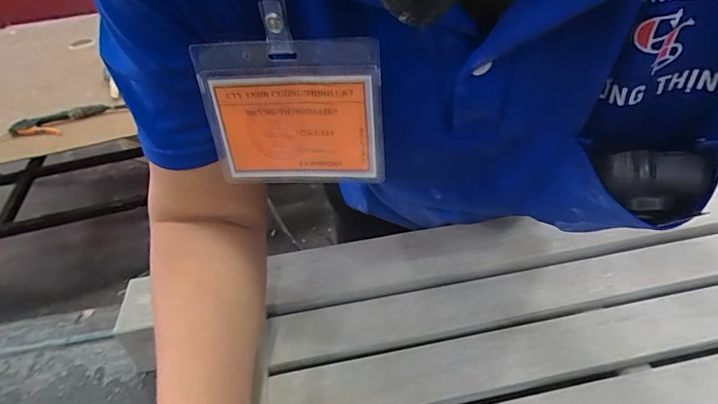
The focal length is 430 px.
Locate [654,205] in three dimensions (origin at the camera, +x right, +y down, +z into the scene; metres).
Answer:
(0.150, 0.002, 0.219)

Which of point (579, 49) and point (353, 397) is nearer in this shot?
point (579, 49)

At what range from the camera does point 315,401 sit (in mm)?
339

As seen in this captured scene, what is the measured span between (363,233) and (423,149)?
1.287ft

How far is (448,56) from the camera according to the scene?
0.222 metres

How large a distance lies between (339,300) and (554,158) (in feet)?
0.802

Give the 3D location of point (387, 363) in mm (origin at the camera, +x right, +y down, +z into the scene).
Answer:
(24, 135, 361)

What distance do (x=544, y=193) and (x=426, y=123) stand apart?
0.092 meters

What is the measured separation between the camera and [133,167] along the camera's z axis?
81.47 inches

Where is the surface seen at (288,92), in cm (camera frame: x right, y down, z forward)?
(-3.9, -6.0, 23.8)

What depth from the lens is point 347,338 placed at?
38.3cm

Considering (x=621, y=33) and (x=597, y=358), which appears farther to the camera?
(x=597, y=358)

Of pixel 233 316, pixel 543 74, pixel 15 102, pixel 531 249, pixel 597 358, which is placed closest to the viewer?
pixel 543 74

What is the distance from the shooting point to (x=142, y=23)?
235 millimetres

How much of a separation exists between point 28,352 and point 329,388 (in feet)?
1.162

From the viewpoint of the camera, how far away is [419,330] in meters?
0.385

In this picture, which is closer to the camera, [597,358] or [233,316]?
[233,316]

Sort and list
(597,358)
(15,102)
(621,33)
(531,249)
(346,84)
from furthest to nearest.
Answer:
(15,102) → (531,249) → (597,358) → (346,84) → (621,33)

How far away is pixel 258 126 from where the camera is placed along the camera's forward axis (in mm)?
251

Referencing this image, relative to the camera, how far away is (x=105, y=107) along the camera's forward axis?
1049 millimetres

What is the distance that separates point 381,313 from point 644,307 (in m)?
0.239

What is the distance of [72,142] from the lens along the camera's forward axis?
0.978m

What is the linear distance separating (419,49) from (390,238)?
0.274 meters
